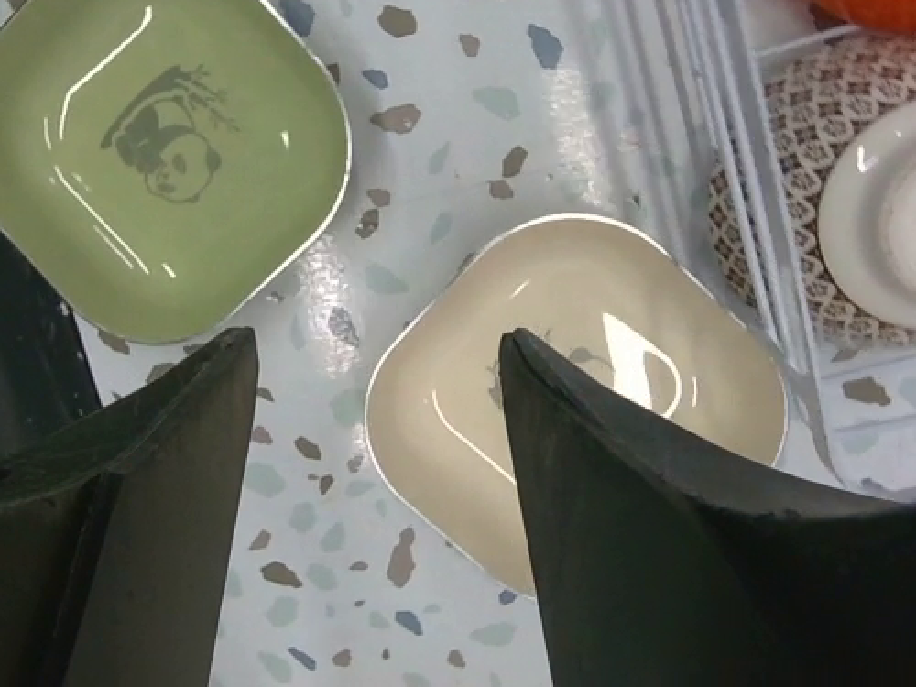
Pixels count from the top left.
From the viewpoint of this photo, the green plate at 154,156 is twelve inches away.
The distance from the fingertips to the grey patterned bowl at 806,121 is seven inches.
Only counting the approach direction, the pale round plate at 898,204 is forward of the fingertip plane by three inches.
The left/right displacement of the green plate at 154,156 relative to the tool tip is four inches left.
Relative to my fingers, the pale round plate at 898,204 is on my right.
